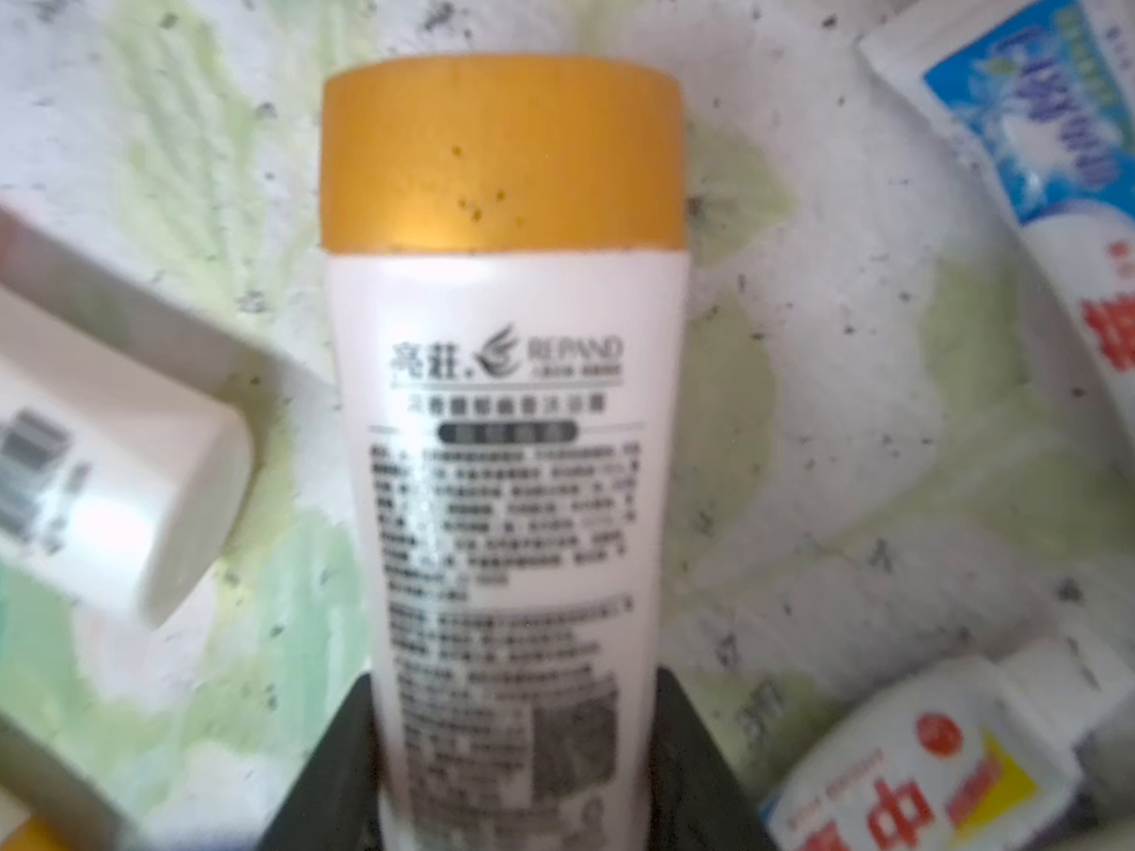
- How wide should I open the fingers to get around the lid near x=1069, y=674, in centimetres?
- 1.5 cm
- Please tell me the depth of the lid near x=1069, y=674 as seen from the camera.
(A) 5.2 cm (B) 10.2 cm
- (B)
- If you measured straight from the lid near x=1069, y=674 to the tiny toothpaste tube near x=1013, y=55 with a ruler, what would you get?
(A) 6.3 cm (B) 9.1 cm (C) 4.4 cm
- (B)
